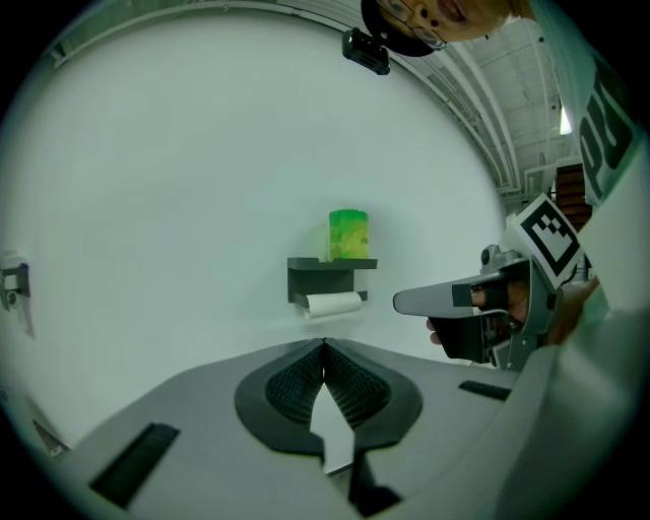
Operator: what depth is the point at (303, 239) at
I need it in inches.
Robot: 13.6
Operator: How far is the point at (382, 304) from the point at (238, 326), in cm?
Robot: 38.7
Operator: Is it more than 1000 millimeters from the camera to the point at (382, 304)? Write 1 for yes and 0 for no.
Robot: 0
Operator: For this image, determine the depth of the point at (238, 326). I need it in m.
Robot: 0.285
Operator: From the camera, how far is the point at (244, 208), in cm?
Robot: 29.3
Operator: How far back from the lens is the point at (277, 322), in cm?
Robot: 31.9
